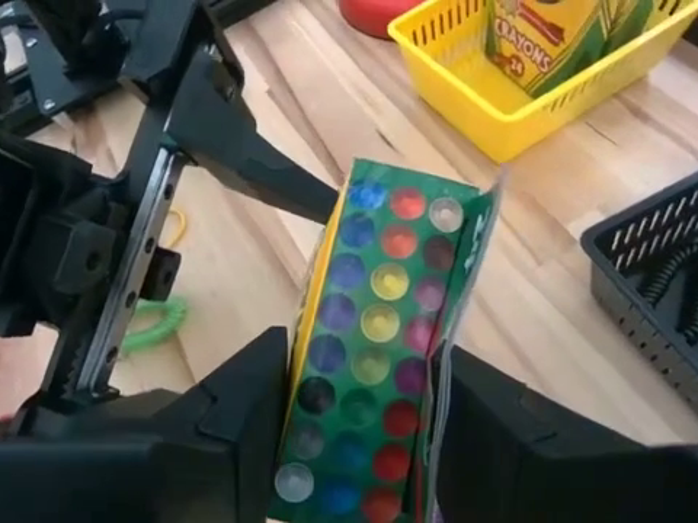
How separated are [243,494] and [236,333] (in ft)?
0.727

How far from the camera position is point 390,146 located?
1.090 ft

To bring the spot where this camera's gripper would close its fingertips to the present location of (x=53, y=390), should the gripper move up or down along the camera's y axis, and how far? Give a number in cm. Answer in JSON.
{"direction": "down", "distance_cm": 2.3}

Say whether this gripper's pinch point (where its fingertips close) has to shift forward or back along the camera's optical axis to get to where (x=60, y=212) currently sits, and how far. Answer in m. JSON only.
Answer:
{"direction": "forward", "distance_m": 0.031}

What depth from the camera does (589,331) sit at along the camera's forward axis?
25.3cm

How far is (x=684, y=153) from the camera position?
0.961ft

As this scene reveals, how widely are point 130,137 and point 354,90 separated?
189mm

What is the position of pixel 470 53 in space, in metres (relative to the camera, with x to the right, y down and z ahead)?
(0.087, -0.150, 0.347)

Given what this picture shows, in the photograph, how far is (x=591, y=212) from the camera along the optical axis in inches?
11.19

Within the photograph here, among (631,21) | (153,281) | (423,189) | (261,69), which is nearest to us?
(423,189)

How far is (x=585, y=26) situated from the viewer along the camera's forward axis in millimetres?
267

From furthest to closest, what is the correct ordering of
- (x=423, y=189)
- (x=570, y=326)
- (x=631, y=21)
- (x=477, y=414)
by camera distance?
(x=631, y=21) > (x=570, y=326) > (x=423, y=189) > (x=477, y=414)

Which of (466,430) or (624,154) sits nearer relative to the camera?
(466,430)

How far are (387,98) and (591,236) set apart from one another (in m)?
0.192

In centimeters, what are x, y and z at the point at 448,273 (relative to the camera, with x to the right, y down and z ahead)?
(1.9, 0.2, 9.3)

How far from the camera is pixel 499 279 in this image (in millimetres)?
273

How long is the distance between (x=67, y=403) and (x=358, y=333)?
0.111 m

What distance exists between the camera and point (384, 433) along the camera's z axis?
87 millimetres

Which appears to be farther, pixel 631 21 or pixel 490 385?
pixel 631 21

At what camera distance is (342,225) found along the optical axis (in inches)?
3.74

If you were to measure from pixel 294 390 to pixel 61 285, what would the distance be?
0.093 m

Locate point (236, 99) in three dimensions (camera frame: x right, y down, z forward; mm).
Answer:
(-42, -60, 171)

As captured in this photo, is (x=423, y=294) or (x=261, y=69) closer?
(x=423, y=294)

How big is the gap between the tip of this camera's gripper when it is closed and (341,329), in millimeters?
20

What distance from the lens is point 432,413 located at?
8.8cm

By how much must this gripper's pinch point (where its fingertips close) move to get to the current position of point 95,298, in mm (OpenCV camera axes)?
(-87, -6, 43)

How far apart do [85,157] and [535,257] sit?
353mm
